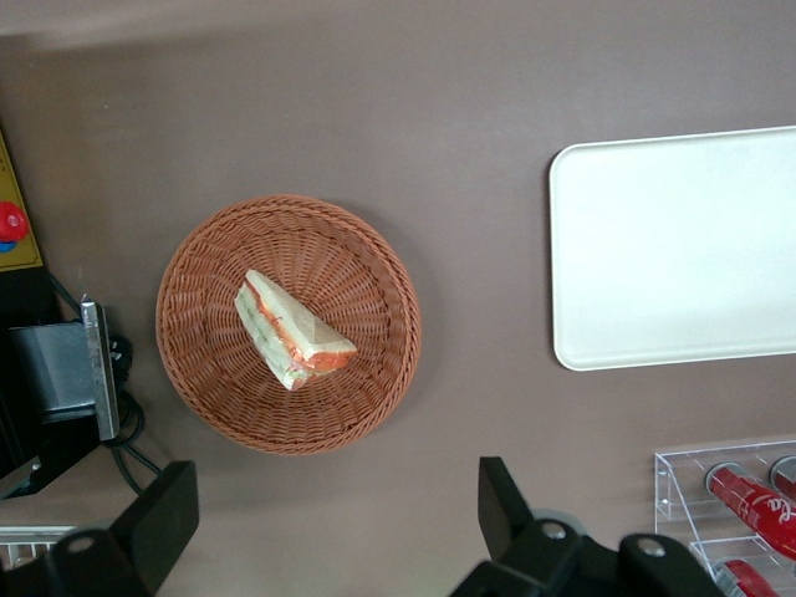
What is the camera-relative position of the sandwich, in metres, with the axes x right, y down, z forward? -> [-0.108, 0.025, 0.479]
